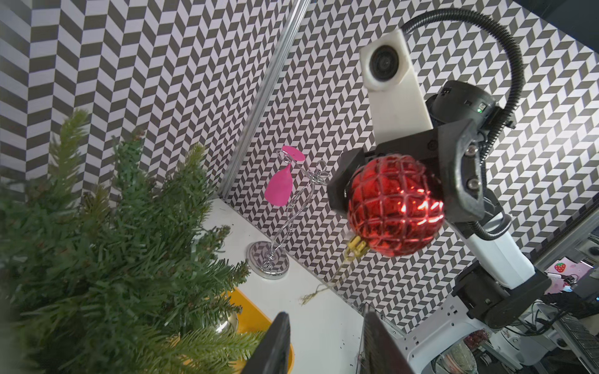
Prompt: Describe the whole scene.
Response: A robot arm with a black and white body holds a shiny red ball ornament over a white surface. Green artificial evergreen branches fill the left side, and a metal stand with a pink item hanging on it is near the back. The walls behind are covered in a grey and white geometric pattern.

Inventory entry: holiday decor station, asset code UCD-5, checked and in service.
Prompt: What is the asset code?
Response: The asset code is UCD-5.

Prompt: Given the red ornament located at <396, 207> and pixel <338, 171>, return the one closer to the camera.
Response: red ornament located at <396, 207>

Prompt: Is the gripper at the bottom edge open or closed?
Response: The gripper at the bottom edge is open, with a gap between its fingers.

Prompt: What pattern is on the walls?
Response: Grey and white geometric zigzag blocks

